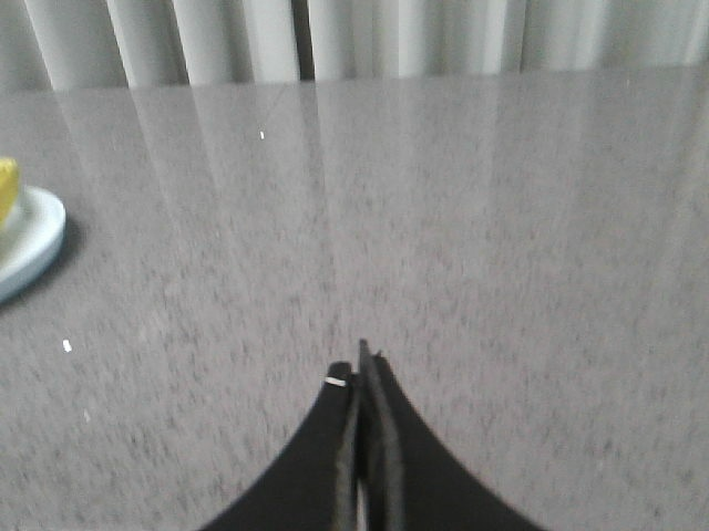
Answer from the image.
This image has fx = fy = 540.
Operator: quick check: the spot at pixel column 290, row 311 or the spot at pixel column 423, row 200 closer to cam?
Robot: The spot at pixel column 290, row 311.
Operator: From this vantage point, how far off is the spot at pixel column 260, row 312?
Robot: 31.5 cm.
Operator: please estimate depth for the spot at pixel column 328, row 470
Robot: 7.4 cm.
